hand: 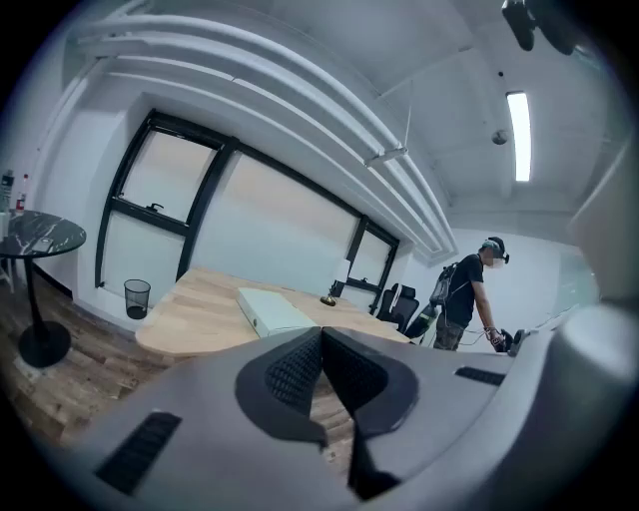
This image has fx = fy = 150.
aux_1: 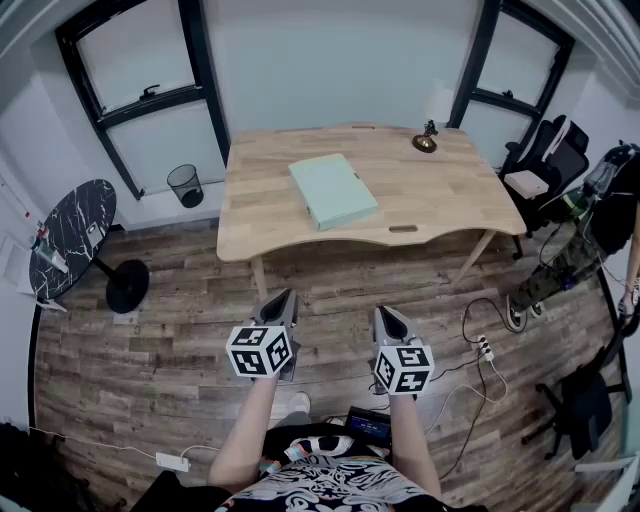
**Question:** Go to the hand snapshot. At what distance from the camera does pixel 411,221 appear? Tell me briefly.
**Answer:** Pixel 411,221 appears at a camera distance of 6.0 feet.

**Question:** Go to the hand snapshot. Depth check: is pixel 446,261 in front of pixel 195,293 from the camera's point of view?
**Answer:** No.

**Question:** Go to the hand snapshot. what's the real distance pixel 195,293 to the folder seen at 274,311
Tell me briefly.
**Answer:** A string stretched from pixel 195,293 to the folder seen at 274,311 would measure 1.1 feet.

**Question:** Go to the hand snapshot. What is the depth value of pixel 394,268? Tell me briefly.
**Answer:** The depth of pixel 394,268 is 7.1 feet.

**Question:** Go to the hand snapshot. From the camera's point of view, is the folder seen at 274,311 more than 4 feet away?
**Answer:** No.

